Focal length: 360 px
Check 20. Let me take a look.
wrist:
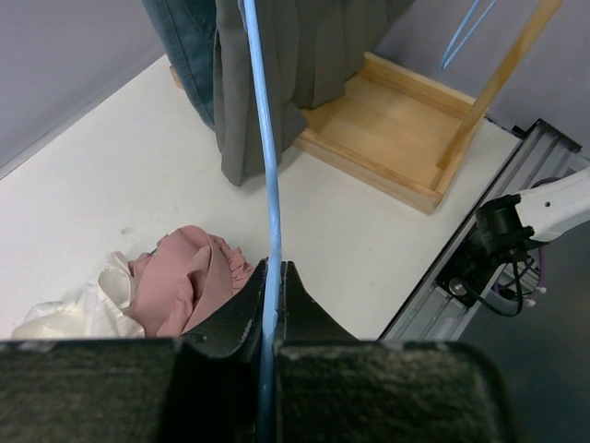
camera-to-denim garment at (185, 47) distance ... 50.1 centimeters
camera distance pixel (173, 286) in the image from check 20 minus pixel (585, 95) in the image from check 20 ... -21.9 centimeters
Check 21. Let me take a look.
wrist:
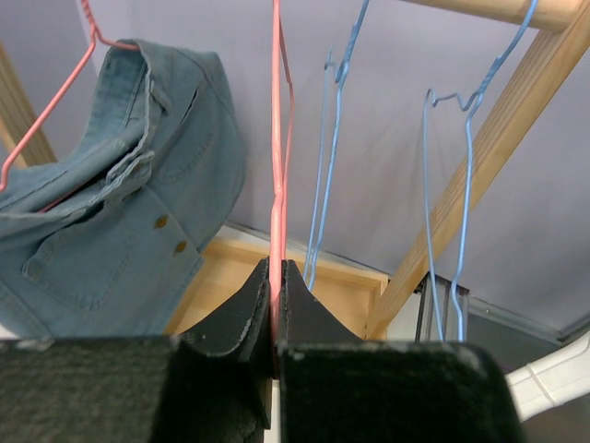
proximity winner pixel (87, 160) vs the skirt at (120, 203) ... pixel (87, 160)
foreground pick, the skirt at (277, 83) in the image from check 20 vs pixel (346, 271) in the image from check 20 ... the skirt at (277, 83) in the image from check 20
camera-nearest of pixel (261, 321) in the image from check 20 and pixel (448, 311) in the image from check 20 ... pixel (261, 321) in the image from check 20
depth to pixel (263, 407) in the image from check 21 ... 7.9 centimeters
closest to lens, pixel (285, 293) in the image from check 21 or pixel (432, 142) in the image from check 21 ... pixel (285, 293) in the image from check 21
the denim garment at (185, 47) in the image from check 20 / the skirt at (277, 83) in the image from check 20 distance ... 13.7 centimeters
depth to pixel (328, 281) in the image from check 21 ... 72.8 centimeters
